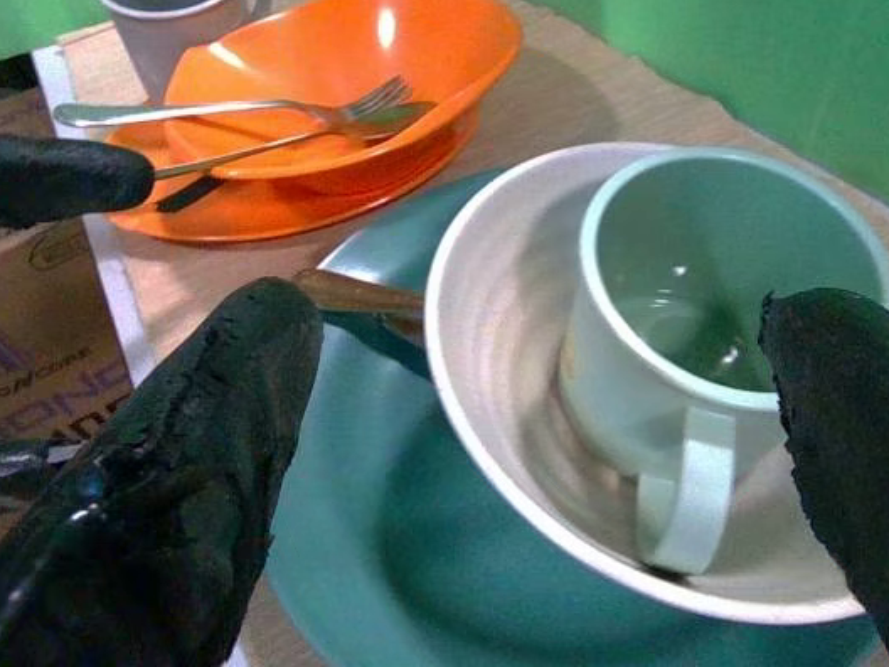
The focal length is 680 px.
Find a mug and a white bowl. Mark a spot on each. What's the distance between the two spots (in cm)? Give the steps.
Mug: at (692, 233), depth: about 21.7 cm
White bowl: at (502, 275), depth: about 22.2 cm
Gap in the image plane: about 6.2 cm
Depth gap = 22.2 - 21.7 = 0.5 cm
Straight-line distance = sqrt(gap in the image plane^2 + depth gap^2) = sqrt(6.2^2 + 0.5^2) = 6.2 cm
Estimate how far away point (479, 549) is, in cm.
21.8
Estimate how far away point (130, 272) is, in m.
0.33
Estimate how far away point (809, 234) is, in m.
0.20
